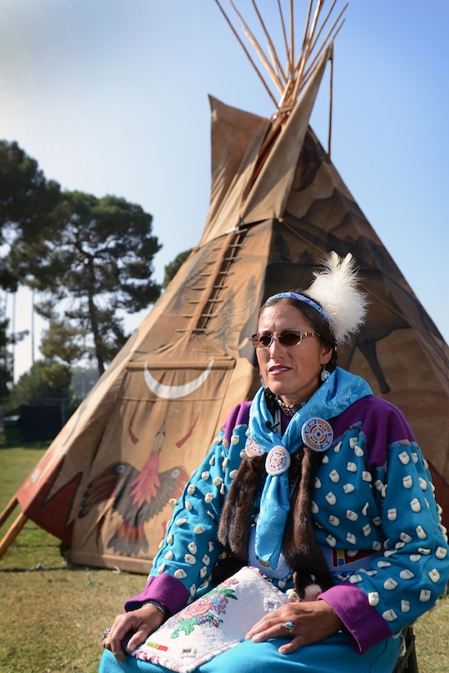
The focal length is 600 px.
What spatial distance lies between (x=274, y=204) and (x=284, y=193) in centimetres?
12

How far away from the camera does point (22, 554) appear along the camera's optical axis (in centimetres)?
466

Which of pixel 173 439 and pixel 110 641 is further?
pixel 173 439

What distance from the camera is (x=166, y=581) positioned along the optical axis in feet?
5.29

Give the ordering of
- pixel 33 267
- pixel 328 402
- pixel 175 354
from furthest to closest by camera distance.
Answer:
pixel 33 267 > pixel 175 354 > pixel 328 402

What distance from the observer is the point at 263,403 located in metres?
1.78

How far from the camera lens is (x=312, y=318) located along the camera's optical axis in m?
1.79

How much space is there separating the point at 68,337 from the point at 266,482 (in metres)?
20.6

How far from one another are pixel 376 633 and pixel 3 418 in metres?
20.6

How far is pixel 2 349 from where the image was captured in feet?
61.8

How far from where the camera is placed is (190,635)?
139 centimetres

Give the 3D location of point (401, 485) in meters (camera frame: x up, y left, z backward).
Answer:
(-0.37, -0.44, -1.49)

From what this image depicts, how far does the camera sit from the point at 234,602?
58.2 inches

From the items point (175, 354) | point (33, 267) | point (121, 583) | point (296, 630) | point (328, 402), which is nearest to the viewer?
point (296, 630)

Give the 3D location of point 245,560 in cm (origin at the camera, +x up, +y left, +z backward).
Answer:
(-62, -6, -166)

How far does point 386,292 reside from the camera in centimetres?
460

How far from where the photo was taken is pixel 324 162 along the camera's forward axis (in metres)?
5.27

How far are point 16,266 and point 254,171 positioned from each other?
15.9m

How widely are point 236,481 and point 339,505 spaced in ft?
1.02

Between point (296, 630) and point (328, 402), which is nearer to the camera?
point (296, 630)

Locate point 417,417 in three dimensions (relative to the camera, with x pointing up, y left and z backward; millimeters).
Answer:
(-566, -1351, -4191)

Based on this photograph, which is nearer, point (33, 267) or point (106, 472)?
point (106, 472)

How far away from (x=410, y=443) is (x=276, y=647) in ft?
1.94
